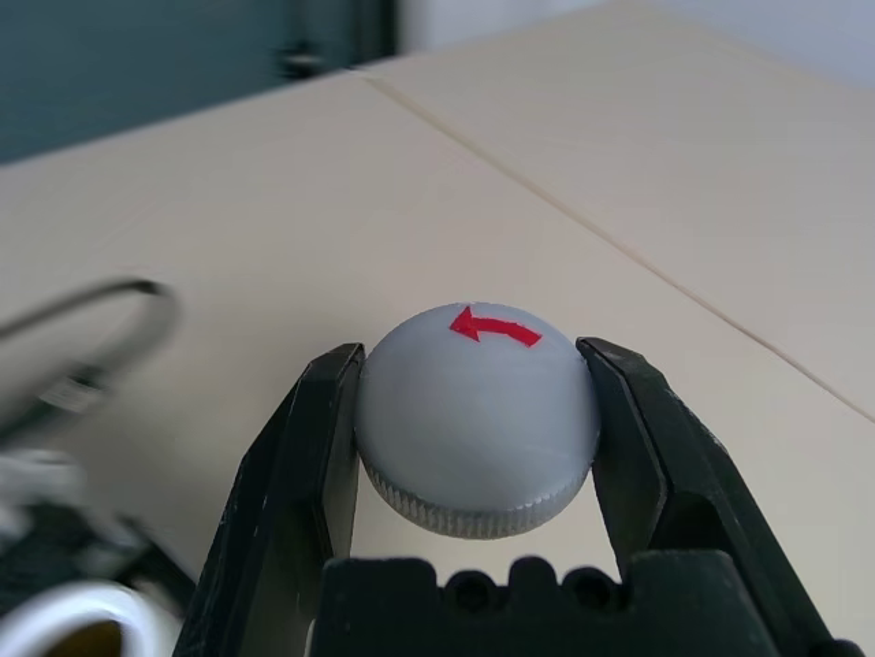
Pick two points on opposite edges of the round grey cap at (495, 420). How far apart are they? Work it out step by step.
Actual size ≈ 4.8 cm
Edges: (357, 420), (598, 420)
Size in pixels = 598 − 357 = 241 px
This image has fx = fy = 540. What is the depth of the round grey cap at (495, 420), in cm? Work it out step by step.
Depth = focal length × actual size ÷ size in pixels = 540 × 4.8 ÷ 241 = 10.8 cm
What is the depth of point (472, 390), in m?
0.104
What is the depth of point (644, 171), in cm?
60.2
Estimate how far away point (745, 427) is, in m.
0.377
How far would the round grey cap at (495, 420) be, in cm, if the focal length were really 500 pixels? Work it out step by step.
Depth = focal length × actual size ÷ size in pixels = 500 × 4.8 ÷ 241 = 10.0 cm
